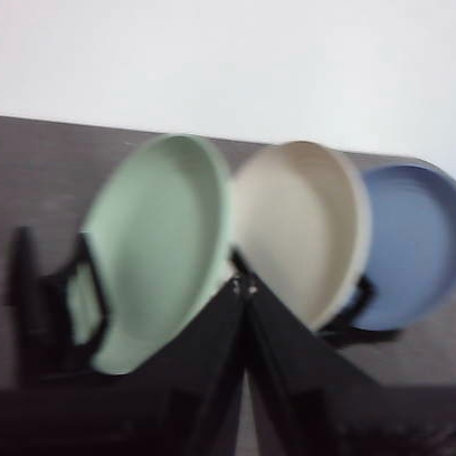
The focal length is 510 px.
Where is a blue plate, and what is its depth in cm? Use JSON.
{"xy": [423, 220], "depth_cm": 57.7}
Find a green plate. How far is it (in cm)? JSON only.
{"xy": [154, 226], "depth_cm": 45.4}
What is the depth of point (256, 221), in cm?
54.2
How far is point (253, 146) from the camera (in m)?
0.944
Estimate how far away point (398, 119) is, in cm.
110.3
